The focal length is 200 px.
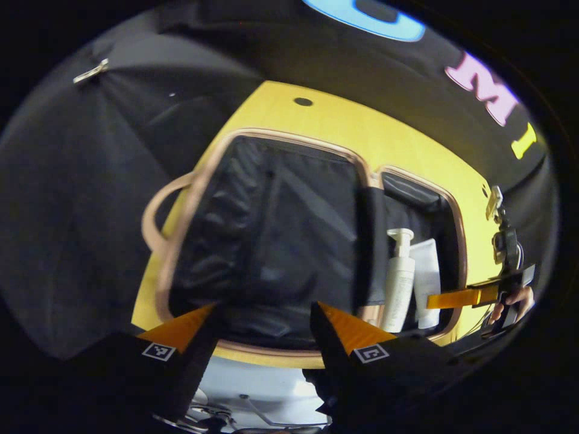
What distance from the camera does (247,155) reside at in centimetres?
26.4

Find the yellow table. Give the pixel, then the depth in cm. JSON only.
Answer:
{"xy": [415, 144], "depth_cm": 47.6}

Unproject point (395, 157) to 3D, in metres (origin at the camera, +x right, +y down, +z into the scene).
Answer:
(0.269, -0.171, 0.419)

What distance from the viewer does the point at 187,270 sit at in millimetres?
184

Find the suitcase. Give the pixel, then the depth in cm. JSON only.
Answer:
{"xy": [300, 140], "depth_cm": 26.4}

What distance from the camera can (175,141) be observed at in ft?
1.456

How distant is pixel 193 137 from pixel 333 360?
0.623m

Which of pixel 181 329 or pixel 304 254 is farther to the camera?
pixel 304 254

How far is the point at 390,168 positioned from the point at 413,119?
1.417 ft

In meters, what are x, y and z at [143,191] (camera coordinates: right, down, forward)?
(-0.336, -0.071, 0.357)

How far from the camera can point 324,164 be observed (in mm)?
274

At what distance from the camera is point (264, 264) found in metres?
0.220

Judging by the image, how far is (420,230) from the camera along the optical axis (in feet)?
1.010

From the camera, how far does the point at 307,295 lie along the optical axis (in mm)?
208

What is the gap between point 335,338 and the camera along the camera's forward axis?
0.281ft

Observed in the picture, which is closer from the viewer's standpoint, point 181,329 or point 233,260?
point 181,329

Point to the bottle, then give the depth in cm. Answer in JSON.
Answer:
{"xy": [398, 283], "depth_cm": 22.4}

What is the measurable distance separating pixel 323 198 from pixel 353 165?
0.262ft

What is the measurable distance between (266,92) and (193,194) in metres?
0.437

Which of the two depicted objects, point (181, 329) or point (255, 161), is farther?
point (255, 161)
